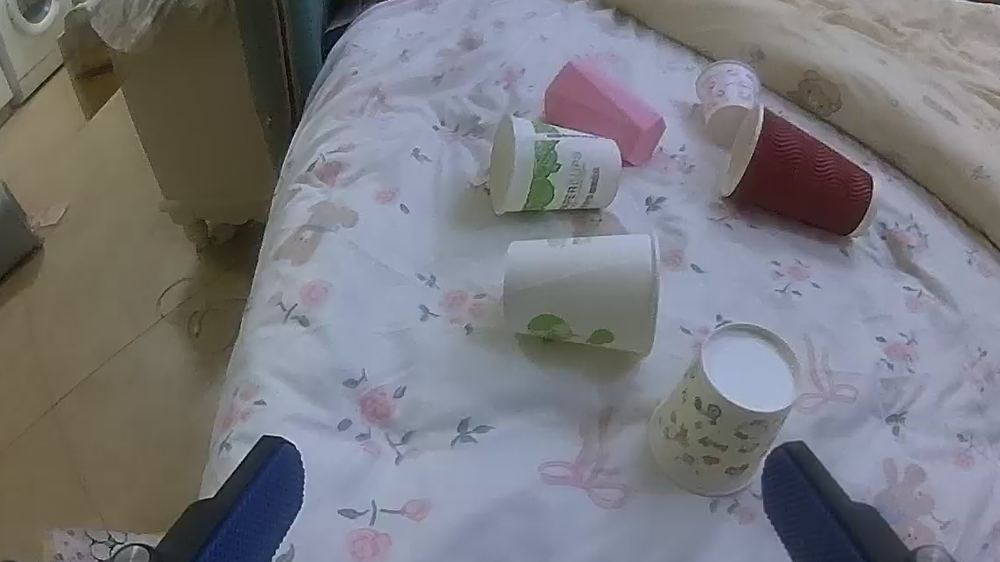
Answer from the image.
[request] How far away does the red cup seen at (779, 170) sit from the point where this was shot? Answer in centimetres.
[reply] Around 39.5 cm.
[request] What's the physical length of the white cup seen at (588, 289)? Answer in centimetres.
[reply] Around 8.2 cm.
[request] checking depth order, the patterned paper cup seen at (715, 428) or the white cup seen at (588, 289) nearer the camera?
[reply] The patterned paper cup.
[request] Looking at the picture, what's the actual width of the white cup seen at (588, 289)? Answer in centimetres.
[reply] Around 5.7 cm.
